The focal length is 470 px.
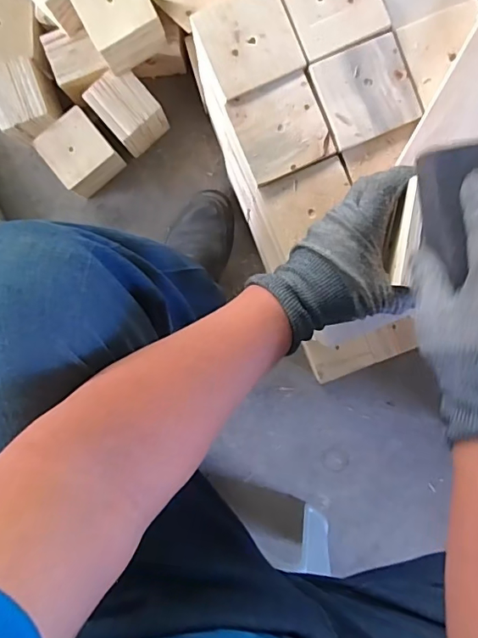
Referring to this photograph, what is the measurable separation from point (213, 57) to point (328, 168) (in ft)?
0.527

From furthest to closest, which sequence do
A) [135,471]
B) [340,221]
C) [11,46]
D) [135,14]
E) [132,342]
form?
1. [11,46]
2. [135,14]
3. [340,221]
4. [132,342]
5. [135,471]

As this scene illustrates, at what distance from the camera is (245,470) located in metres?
0.812

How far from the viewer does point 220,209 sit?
746mm

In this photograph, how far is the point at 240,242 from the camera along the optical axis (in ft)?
2.592

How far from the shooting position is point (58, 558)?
225 millimetres

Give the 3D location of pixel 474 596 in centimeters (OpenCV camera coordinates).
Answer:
(15.4, 18.2, 31.1)

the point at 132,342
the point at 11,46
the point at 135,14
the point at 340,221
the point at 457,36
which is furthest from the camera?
the point at 11,46

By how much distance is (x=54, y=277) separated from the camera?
306mm

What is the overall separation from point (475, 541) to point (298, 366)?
494 mm

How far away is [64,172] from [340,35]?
1.461 feet

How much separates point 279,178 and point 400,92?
0.488ft

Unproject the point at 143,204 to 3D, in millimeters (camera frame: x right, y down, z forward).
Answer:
(-157, -189, 781)

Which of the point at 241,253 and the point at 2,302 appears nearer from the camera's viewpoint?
the point at 2,302

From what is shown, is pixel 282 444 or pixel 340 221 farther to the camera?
pixel 282 444

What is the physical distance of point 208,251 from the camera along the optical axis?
2.410ft

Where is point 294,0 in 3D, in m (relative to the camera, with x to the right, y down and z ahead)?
(0.056, -0.319, 0.476)

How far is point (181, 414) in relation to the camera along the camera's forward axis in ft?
1.008

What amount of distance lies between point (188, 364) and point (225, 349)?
29mm

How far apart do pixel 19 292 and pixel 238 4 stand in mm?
375

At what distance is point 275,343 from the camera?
1.233 ft

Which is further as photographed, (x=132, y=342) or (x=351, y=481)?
(x=351, y=481)

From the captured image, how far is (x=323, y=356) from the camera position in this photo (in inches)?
28.82
